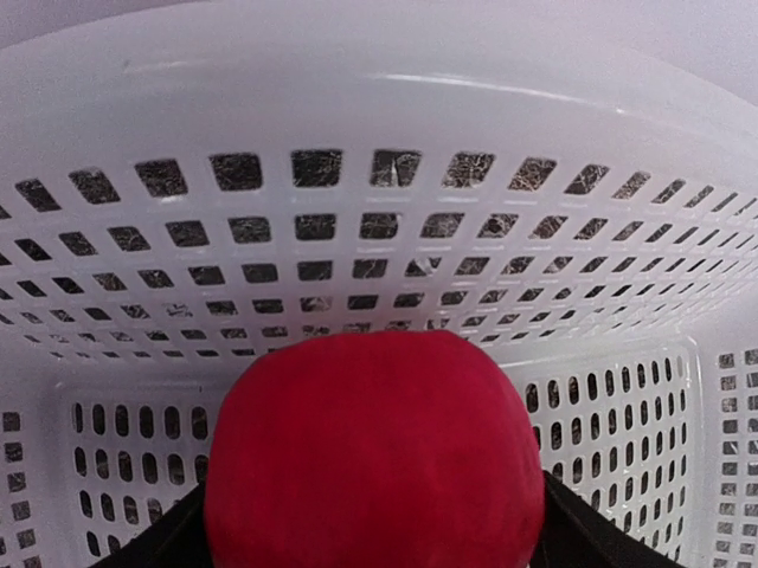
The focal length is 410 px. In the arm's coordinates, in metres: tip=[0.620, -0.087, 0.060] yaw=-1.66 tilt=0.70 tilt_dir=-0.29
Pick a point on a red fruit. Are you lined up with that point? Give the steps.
Red fruit: at (377, 450)
Where the gripper would land if it went straight down: (378, 500)
Gap right in the image ≈ -0.007 m
Gap up in the image ≈ 0.018 m
Image right, in the arm's axes = (cos(yaw), sin(yaw)) = (cos(-1.66), sin(-1.66)) = (-0.089, -0.996)
Image up, in the arm's axes = (-sin(yaw), cos(yaw)) = (0.996, -0.089)
Move = gap right × image right + gap up × image up = -0.007 × (-0.089, -0.996) + 0.018 × (0.996, -0.089) = (0.019, 0.005) m
Target = tip + move = (0.620, -0.087) + (0.019, 0.005) = (0.639, -0.082) m
Length of the move = √(0.019² + 0.005²) = 0.01965 m
Lined up (within 0.02 m)? 0.01965 < 0.02, so yes
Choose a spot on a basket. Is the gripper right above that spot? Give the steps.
Basket: at (241, 182)
Where the gripper would land if it went straight down: (378, 500)
Gap right in the image ≈ -0.026 m
Gap up in the image ≈ 0.055 m
Image right, in the arm's axes = (cos(yaw), sin(yaw)) = (cos(-1.66), sin(-1.66)) = (-0.089, -0.996)
Image up, in the arm's axes = (-sin(yaw), cos(yaw)) = (0.996, -0.089)
Move = gap right × image right + gap up × image up = -0.026 × (-0.089, -0.996) + 0.055 × (0.996, -0.089) = (0.057, 0.021) m
Target = tip + move = (0.620, -0.087) + (0.057, 0.021) = (0.677, -0.066) m
Length of the move = √(0.057² + 0.021²) = 0.061 m
Lined up (within 0.02 m)? 0.061 ≥ 0.02, so no
